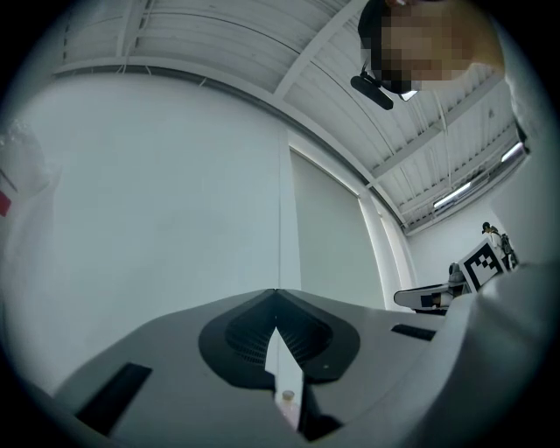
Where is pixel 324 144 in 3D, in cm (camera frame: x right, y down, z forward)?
(61.6, -109.9, 158.7)

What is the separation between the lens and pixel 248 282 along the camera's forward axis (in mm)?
364

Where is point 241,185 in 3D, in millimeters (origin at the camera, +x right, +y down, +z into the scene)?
(-153, -158, 508)

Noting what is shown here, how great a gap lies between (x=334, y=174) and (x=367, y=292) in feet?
4.856

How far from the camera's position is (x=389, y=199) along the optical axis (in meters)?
2.255

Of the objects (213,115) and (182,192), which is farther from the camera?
(213,115)

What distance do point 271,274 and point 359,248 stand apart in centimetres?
121.4

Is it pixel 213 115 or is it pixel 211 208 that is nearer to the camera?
pixel 211 208

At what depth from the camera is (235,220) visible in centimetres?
43.1

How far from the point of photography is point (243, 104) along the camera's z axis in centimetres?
94.3

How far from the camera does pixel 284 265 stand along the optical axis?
459 mm

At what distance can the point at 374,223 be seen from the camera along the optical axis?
169.1 cm

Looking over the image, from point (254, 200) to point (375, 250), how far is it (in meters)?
1.771

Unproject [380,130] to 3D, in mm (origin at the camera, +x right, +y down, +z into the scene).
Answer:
(1397, -1305, 1317)

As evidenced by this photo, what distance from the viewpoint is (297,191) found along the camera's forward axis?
3.416 feet

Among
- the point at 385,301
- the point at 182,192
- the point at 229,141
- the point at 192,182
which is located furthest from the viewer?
the point at 385,301

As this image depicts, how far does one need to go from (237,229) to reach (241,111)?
1028 millimetres

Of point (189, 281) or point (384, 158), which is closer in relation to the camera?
point (189, 281)

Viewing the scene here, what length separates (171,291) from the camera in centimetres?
24.6

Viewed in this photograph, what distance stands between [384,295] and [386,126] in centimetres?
221.4

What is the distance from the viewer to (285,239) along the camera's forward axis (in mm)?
514

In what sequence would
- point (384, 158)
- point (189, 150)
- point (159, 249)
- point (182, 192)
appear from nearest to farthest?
point (159, 249), point (182, 192), point (189, 150), point (384, 158)

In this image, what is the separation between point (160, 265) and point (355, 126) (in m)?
2.177
